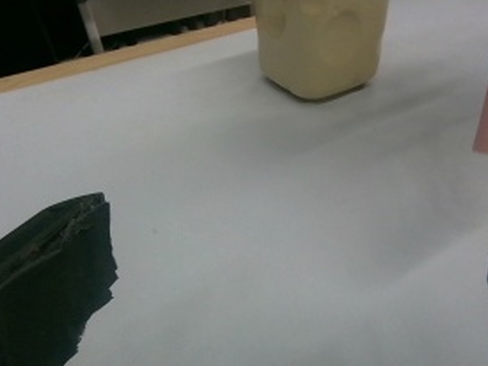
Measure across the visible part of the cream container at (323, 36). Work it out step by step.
True size ≈ 9.7 cm
Edges: (258, 41), (380, 41)
Size in the image = 380 - 258 = 122 px
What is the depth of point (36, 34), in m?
1.438
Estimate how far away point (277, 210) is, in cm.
22.1
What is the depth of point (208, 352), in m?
0.159
